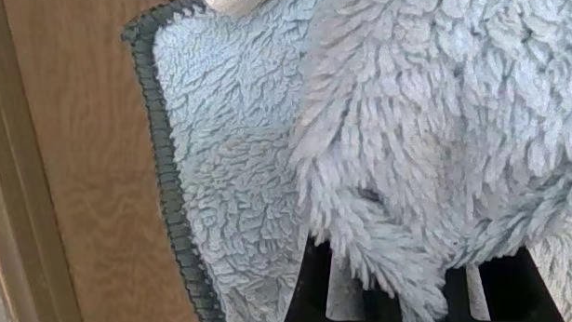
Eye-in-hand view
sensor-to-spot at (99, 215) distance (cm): 55.2
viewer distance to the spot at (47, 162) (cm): 53.8
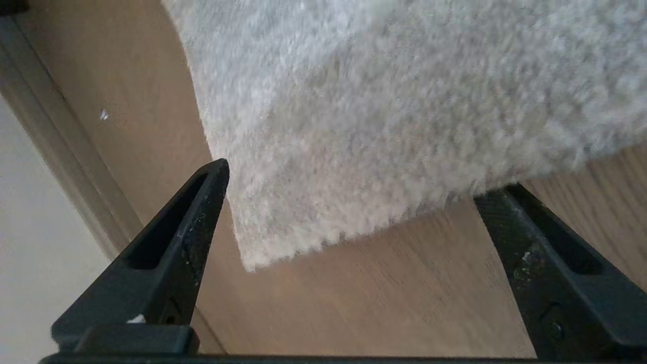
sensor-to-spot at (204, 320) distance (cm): 59.3
